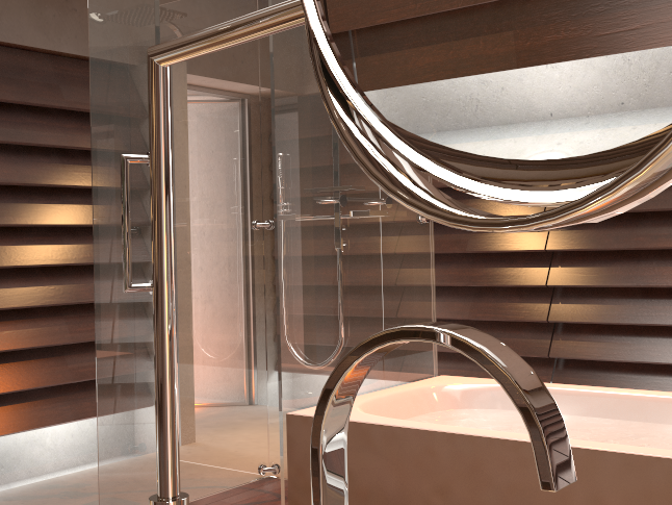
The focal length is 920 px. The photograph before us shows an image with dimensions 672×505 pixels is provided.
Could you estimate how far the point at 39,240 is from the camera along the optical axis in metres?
4.45

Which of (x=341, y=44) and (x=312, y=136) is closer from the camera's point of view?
(x=341, y=44)

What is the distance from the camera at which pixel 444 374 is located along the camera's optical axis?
210 inches

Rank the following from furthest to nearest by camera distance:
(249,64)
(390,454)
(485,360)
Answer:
(249,64)
(390,454)
(485,360)

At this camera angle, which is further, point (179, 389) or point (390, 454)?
point (179, 389)

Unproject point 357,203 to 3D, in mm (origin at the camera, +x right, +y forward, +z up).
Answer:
(74, 3175, 169)

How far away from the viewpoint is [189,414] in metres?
3.74

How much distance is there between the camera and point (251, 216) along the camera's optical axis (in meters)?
4.04

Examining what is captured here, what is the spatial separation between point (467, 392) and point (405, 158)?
3.05 meters

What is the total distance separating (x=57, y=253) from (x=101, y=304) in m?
1.31

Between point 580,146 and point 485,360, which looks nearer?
point 580,146

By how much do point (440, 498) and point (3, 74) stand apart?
2974 mm

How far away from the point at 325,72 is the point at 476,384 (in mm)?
3065

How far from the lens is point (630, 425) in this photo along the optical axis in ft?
9.53

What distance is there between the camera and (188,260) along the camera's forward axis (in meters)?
3.75

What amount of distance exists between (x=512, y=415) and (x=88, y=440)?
2534 millimetres

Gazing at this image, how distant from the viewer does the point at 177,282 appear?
3.70 m

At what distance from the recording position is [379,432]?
2.63 metres

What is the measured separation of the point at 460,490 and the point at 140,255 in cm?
116

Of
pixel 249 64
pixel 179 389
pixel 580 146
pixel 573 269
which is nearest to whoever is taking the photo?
pixel 580 146

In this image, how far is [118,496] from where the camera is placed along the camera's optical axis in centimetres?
313

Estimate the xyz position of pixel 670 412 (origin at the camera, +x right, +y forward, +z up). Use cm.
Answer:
(106, 291, -51)

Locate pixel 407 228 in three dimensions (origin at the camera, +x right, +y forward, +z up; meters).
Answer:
(0.26, 3.41, 0.09)
